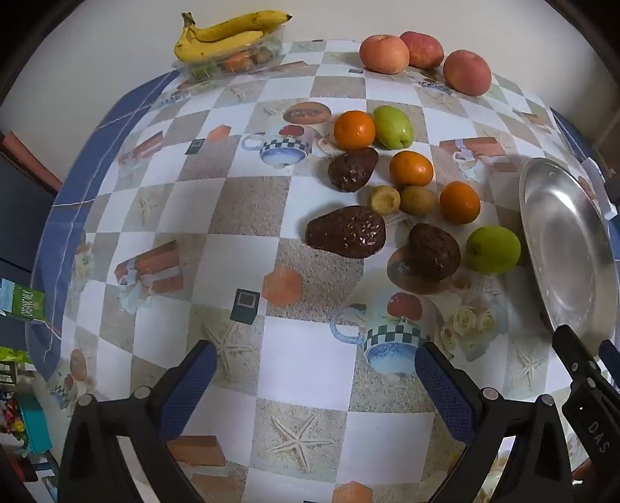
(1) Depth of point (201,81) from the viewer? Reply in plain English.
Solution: I'd say 28.6 centimeters.
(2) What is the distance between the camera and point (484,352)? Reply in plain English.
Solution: Around 14.5 centimeters.
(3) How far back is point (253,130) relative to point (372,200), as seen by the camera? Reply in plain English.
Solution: Something like 5.4 centimeters.
